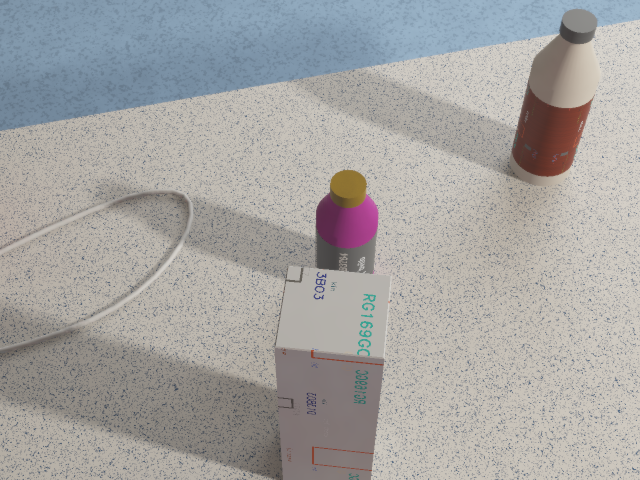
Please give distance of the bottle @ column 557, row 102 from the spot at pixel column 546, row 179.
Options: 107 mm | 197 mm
107 mm
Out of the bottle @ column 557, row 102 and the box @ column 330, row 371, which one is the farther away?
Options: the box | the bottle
the bottle
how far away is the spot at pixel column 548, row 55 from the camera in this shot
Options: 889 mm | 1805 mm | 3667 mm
889 mm
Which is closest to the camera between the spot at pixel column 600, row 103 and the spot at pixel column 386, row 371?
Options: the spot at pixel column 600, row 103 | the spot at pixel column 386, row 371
the spot at pixel column 386, row 371
